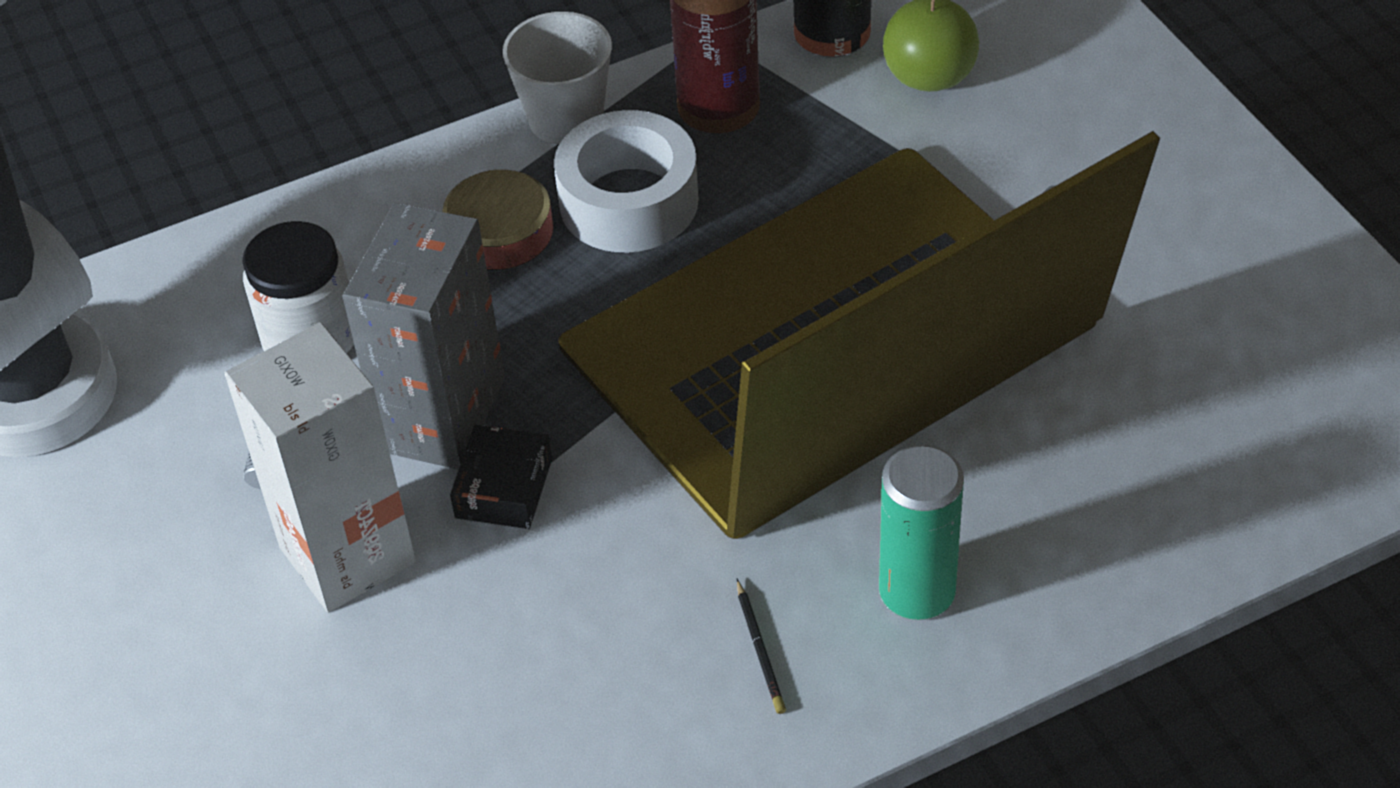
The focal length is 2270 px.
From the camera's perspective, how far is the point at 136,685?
155.3 cm

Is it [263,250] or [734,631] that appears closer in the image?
[734,631]

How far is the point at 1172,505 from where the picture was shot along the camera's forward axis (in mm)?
1612

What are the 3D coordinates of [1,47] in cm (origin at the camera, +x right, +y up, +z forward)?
(-92.6, 45.9, 300.3)

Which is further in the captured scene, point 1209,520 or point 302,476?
point 1209,520

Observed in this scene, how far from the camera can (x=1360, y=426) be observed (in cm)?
165.0

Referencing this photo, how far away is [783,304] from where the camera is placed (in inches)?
68.31

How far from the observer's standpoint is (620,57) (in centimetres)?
293.6

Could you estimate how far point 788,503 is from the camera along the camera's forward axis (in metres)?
1.613

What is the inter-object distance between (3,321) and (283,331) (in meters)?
0.203

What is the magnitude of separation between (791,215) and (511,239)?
0.223 meters

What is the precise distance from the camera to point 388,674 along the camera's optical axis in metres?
1.549

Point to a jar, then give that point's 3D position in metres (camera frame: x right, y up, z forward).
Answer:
[296,283], at (-0.295, 0.081, 1.657)

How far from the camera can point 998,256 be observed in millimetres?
1522

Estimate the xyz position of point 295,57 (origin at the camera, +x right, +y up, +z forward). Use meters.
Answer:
(-0.529, 0.440, 2.964)

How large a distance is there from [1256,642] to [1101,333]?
72.4 centimetres

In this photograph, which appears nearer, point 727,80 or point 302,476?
point 302,476

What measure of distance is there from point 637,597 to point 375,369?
245 millimetres
